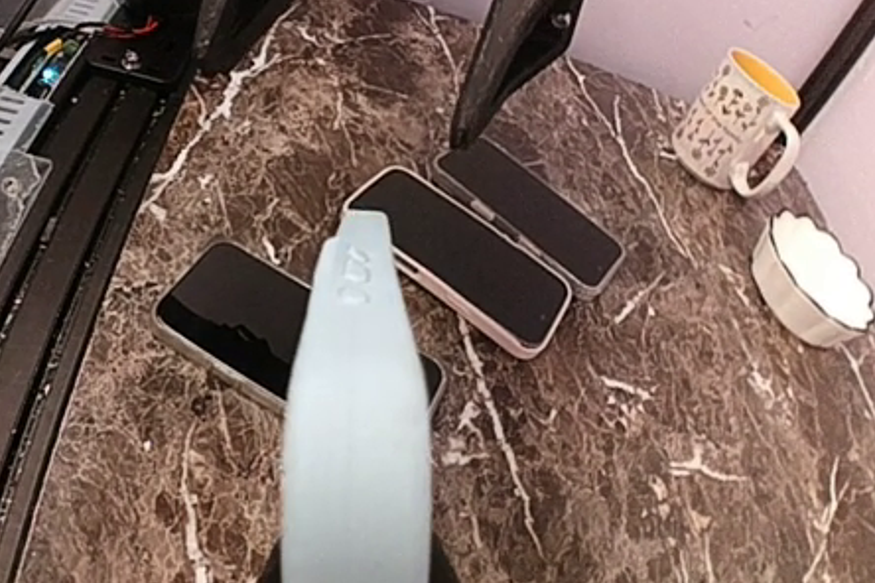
How long is it, the phone located at column 491, row 280?
(1) 28.6 cm (2) 54.4 cm (3) 103.6 cm (4) 15.0 cm
4
Give an estimate of the distance between the phone located at column 491, row 280 and the mug located at column 749, row 103.
(1) 33.8 cm (2) 13.5 cm (3) 53.5 cm (4) 21.4 cm
1
